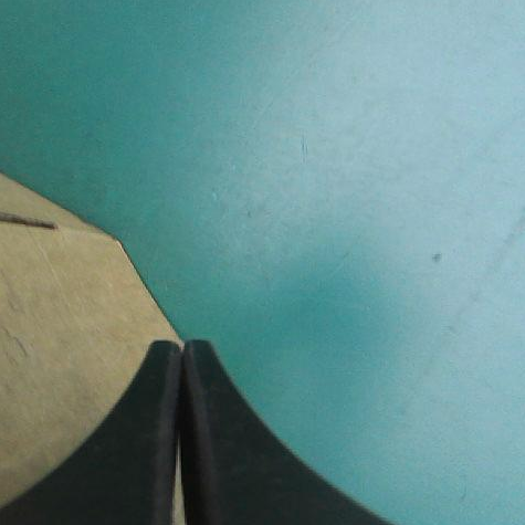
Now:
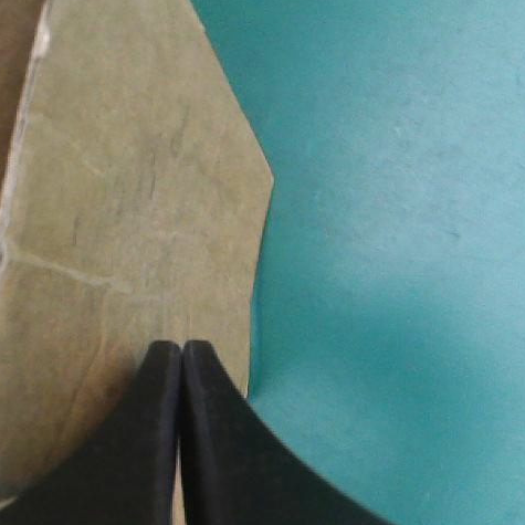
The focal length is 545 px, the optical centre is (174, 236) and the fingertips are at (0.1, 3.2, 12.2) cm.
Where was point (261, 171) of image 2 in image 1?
[104, 247]
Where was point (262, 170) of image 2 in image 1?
[106, 246]
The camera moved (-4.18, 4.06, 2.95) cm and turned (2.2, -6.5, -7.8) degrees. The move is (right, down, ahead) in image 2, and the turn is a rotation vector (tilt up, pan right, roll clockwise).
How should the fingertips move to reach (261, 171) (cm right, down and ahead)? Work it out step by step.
Same point in image 1: (104, 247)
Lens distortion: small
Corrected for the turn = (104, 247) rotated by (-2.2, 6.5, 7.8) degrees = (164, 262)
Disparity in x = 164 - 261 = -97 px
Pixels from centre = 164 - 174 = -10 px
Depth = (focal length * move right - pixels from centre * move ahead) / disparity = (545 * (-4.18) - (-10) * 2.95) / (-97) = (-2278.1 - (-29.5)) / (-97) = -2248.6 / (-97) = 23.2 cm
Right of the camera = (x - centre x) * depth / focal length = (261 - 174) * 23.2 / 545 = 3.7 cm
Down from the camera = (y - centre y) * depth / focal length = (171 - 236) * 23.2 / 545 = -2.8 cm
Offset = (right, down, depth) - fingertips = (3.7, -2.8, 23.2) - (0.1, 3.2, 12.2) = (3.6, -6.0, 11.0) cm
Would the fingertips close on that exact spot? no
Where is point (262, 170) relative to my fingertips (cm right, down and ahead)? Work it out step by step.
Same point in image 1: (106, 246)
Lens distortion: small
Corrected for the turn = (106, 246) rotated by (-2.2, 6.5, 7.8) degrees = (166, 262)
Disparity in x = 166 - 262 = -96 px
Pixels from centre = 166 - 174 = -8 px
Depth = (focal length * move right - pixels from centre * move ahead) / disparity = (545 * (-4.18) - (-8) * 2.95) / (-96) = (-2278.1 - (-23.6)) / (-96) = -2254.5 / (-96) = 23.5 cm
Right of the camera = (x - centre x) * depth / focal length = (262 - 174) * 23.5 / 545 = 3.8 cm
Down from the camera = (y - centre y) * depth / focal length = (170 - 236) * 23.5 / 545 = -2.8 cm
Offset = (right, down, depth) - fingertips = (3.8, -2.8, 23.5) - (0.1, 3.2, 12.2) = (3.7, -6.0, 11.3) cm
Would the fingertips close on that exact spot? no
